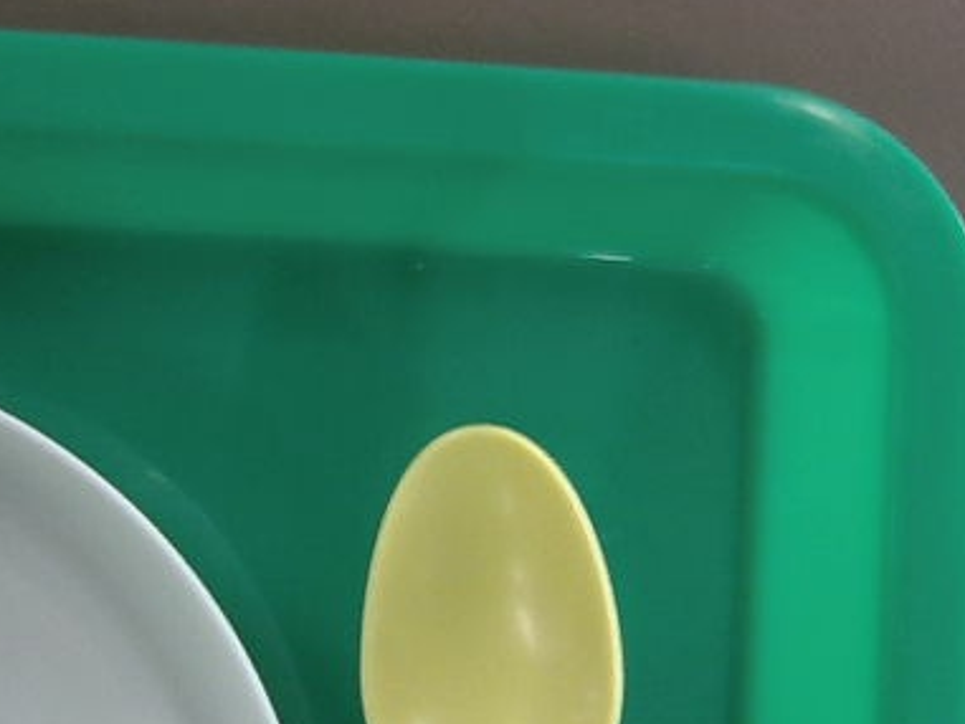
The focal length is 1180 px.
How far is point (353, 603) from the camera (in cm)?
19.8
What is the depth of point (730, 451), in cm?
20.1
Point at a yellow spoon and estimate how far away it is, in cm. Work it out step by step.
Position in the image: (492, 664)
Endpoints: (360, 672), (621, 672)
Apparent size = 621 − 360 = 261 px
True size ≈ 3.4 cm
Distance = focal length × true size / apparent size = 1180 × 3.4 / 261 = 15.4 cm
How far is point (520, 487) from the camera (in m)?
0.159
